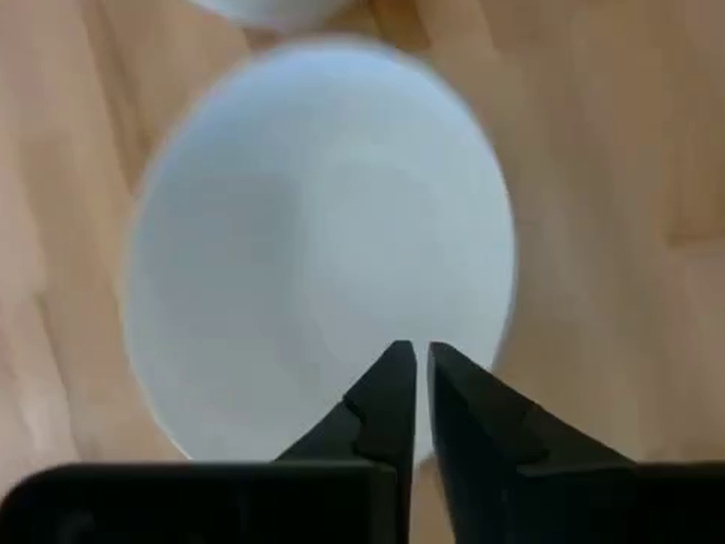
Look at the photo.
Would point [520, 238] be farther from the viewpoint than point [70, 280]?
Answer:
no
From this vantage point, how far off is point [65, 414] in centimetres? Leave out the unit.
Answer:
31.7
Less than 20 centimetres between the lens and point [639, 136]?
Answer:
no
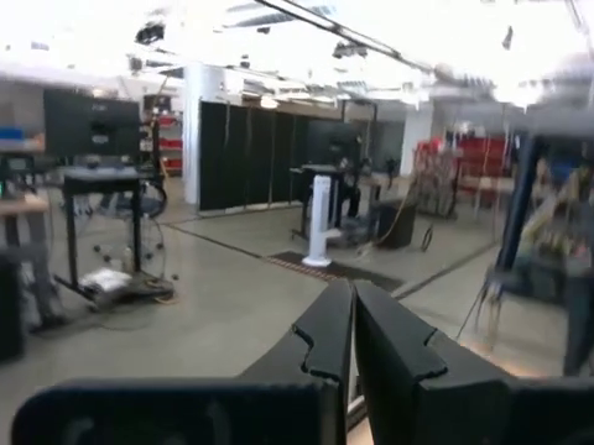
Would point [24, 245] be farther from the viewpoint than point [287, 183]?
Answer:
no
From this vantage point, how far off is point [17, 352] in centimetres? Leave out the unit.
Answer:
225.3
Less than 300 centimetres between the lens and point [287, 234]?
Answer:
no
